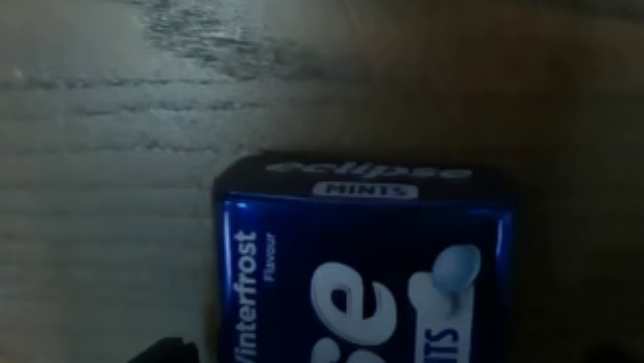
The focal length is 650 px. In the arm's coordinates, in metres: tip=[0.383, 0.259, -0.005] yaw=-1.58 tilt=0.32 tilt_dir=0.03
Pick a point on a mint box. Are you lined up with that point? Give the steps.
Mint box: at (363, 314)
Where the gripper would land: (403, 340)
Error right in the picture ≈ -0.005 m
Error up in the picture ≈ 0.012 m
Picture right, in the arm's axes = (cos(yaw), sin(yaw)) = (cos(-1.58), sin(-1.58)) = (-0.009, -1.000)
Picture up, in the arm's axes = (-sin(yaw), cos(yaw)) = (1.000, -0.009)
Move = error right × picture right + error up × picture up = -0.005 × (-0.009, -1.000) + 0.012 × (1.000, -0.009) = (0.012, 0.005) m
New position = tip + move = (0.383, 0.259) + (0.012, 0.005) = (0.395, 0.264) m
Distance to move = √(0.012² + 0.005²) = 0.013 m
Lined up (within 0.02 m)? 0.013 < 0.02, so yes
